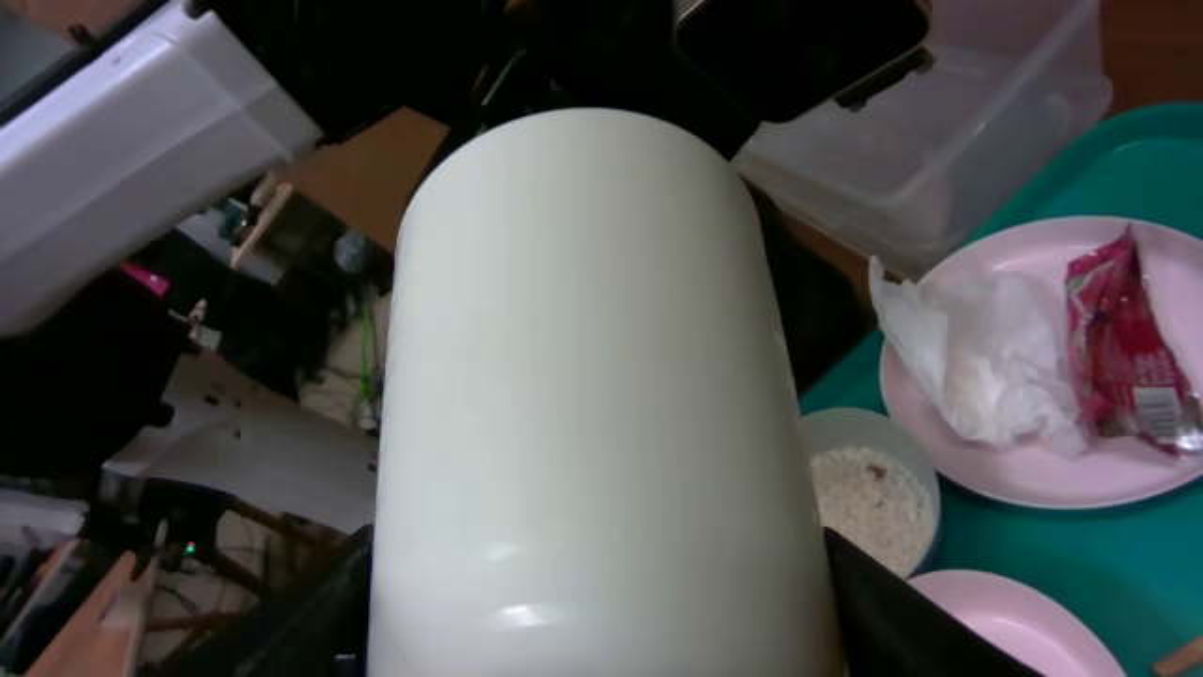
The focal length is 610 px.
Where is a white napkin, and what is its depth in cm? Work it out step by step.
Position in the image: (968, 358)
Endpoints: (912, 374), (1053, 333)
Apparent size = sqrt((1053 - 912)^2 + (374 - 333)^2) = 147 px
True size: about 8.4 cm
Distance = focal length * true size / apparent size = 610 * 8.4 / 147 = 34.9 cm
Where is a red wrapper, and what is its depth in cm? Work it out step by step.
Position in the image: (1128, 348)
Endpoints: (1070, 375), (1163, 339)
Apparent size = sqrt((1163 - 1070)^2 + (375 - 339)^2) = 100 px
True size: about 5.3 cm
Distance = focal length * true size / apparent size = 610 * 5.3 / 100 = 32.3 cm
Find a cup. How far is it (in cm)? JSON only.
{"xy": [583, 377], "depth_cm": 7.2}
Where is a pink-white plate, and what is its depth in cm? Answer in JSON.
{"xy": [1128, 461], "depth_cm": 31.6}
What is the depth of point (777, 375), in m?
0.087
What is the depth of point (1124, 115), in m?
0.394
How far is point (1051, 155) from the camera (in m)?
0.421
